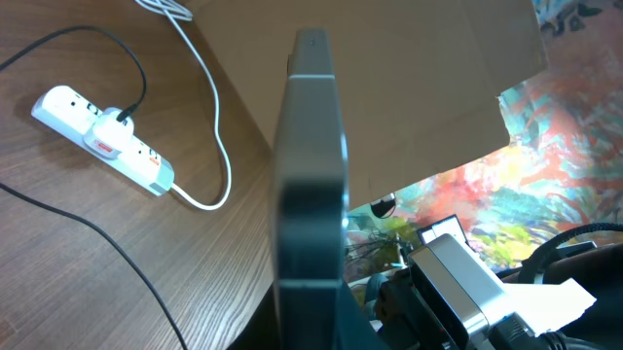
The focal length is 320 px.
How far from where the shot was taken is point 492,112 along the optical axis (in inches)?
34.93

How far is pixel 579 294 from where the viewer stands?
133 mm

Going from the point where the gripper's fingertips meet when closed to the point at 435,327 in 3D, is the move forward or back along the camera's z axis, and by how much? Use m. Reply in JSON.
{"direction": "forward", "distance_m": 0.081}

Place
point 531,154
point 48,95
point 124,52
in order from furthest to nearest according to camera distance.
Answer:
point 531,154 > point 124,52 > point 48,95

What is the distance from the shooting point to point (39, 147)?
388 mm

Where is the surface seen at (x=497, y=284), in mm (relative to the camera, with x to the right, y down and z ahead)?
(76, 45, 129)

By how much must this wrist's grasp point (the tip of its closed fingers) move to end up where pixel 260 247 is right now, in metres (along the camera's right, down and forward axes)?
(-0.119, 0.133, 0.641)

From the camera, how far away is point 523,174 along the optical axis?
238.4cm

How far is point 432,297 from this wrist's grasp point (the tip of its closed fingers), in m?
0.09

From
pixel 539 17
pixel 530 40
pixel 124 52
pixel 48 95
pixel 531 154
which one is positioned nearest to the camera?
pixel 48 95

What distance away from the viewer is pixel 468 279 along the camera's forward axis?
0.436ft

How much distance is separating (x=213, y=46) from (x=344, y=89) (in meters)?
0.40

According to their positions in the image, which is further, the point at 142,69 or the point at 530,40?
the point at 530,40

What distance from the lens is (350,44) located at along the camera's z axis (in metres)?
0.86

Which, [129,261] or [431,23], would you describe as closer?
[129,261]

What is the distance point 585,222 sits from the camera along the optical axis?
2.45m

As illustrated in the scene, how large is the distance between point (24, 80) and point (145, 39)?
0.994 ft

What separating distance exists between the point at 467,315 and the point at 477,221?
2755 mm

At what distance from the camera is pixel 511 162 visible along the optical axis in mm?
2366

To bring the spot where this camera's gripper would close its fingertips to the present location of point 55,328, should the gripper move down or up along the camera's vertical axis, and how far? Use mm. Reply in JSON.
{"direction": "down", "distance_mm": 128}

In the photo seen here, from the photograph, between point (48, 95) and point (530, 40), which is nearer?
point (48, 95)

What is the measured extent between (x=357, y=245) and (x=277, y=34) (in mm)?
2036

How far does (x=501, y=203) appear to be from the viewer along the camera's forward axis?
8.116 feet

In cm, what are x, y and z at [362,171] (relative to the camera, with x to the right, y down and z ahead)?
(16.0, -1.4, 100.5)

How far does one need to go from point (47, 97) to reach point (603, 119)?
299.8cm

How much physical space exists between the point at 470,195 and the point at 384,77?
1957 mm

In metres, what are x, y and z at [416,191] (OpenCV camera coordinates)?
(0.831, 0.120, 2.519)
